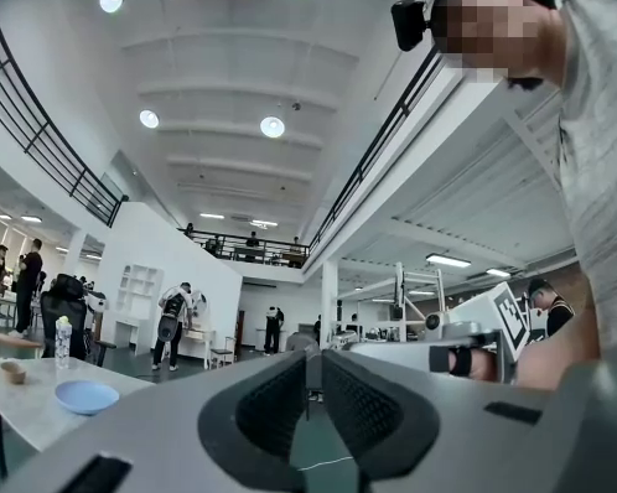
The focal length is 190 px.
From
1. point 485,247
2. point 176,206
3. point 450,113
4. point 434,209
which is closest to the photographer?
point 450,113

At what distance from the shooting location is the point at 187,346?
331.6 cm

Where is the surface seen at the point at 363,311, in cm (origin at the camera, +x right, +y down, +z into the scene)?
(213.9, 251.6, 680.2)

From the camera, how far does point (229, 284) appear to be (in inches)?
158.00

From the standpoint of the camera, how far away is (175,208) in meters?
7.145

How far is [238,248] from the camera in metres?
5.962

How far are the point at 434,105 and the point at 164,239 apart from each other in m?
5.298

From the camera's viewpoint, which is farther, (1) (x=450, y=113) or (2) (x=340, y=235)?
(2) (x=340, y=235)

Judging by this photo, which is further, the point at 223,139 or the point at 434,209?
the point at 223,139

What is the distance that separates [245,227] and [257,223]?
65.4cm

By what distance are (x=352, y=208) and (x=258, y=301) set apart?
179.89 inches

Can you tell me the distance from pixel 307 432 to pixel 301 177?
6814 millimetres

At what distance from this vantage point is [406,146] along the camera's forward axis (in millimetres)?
1525

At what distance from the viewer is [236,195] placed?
744.7cm

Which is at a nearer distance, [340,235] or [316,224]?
[340,235]

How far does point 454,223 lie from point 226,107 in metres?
5.900

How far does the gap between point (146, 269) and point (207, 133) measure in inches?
169.19

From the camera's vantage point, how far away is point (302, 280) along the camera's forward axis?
5783 millimetres

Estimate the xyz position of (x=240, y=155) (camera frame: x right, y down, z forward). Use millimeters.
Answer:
(-2262, -3083, 5832)

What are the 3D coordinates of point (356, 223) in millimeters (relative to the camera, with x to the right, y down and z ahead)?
(650, -319, 2507)

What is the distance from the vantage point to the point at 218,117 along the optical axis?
14.797 ft

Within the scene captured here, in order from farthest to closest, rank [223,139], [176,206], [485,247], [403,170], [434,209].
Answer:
[176,206], [223,139], [485,247], [434,209], [403,170]

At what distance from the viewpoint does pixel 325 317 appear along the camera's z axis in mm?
3251
